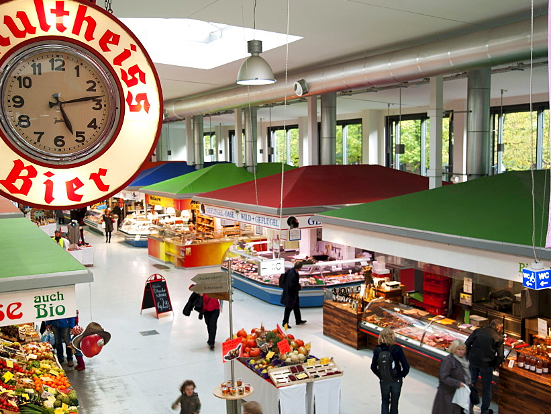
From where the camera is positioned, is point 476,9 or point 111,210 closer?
point 476,9

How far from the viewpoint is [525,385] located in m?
7.51

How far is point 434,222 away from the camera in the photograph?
830 cm

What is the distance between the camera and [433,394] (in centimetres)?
853

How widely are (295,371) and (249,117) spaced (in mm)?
10866

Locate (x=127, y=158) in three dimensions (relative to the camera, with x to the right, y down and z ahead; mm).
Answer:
(-704, -229, 2646)

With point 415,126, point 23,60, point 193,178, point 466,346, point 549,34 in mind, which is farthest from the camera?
point 415,126

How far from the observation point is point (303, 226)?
11.5 metres

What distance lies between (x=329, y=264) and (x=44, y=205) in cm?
1194

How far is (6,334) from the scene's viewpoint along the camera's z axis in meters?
9.16

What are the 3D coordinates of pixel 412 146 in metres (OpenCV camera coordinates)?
(5.62, -2.47, 22.93)

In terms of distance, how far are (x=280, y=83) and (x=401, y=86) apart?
3.36 metres

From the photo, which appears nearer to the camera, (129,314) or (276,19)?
(276,19)

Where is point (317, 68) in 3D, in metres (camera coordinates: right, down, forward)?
(0.93, -3.11, 12.52)

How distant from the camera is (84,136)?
2.56 m

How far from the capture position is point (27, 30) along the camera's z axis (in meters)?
2.44

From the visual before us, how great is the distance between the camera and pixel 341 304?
11254 mm

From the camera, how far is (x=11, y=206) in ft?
33.7

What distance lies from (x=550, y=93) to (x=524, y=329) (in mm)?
7650

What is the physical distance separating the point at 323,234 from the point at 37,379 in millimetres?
5425

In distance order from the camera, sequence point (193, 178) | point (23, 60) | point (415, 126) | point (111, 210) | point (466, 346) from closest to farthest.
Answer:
point (23, 60) → point (466, 346) → point (193, 178) → point (415, 126) → point (111, 210)

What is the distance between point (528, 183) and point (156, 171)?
16350 millimetres

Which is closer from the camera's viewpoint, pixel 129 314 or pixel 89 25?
pixel 89 25
